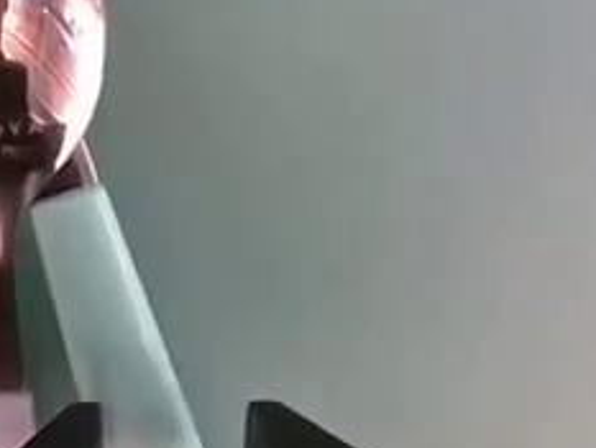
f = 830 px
Q1. So how far away from us is the spot at pixel column 52, row 321 in this picture?
(A) 24.4 cm
(B) 36.4 cm
(C) 16.3 cm
(D) 10.9 cm
A1. (D) 10.9 cm

Q2. Please report the distance between the lens and the spot at pixel column 280, row 416.
(A) 10.1 cm
(B) 5.7 cm
(C) 1.8 cm
(D) 3.2 cm
A2. (A) 10.1 cm

Q3. If I'm looking through this camera, how far away is the spot at pixel column 162, row 349?
(A) 11.2 cm
(B) 6.2 cm
A3. (A) 11.2 cm

Q4. Find the distance between the spot at pixel column 356, row 26 and the camera.
(A) 20.5 cm
(B) 6.7 cm
(C) 35.9 cm
(D) 11.7 cm
A4. (D) 11.7 cm

Q5. Depth of the spot at pixel column 553, row 193 from the viewer?
(A) 25.8 cm
(B) 13.2 cm
(C) 50.4 cm
A5. (B) 13.2 cm

Q6. how far away is the spot at pixel column 195, row 290 from the spot at pixel column 553, row 193
(A) 5.4 cm
(B) 2.8 cm
(C) 10.3 cm
A6. (A) 5.4 cm

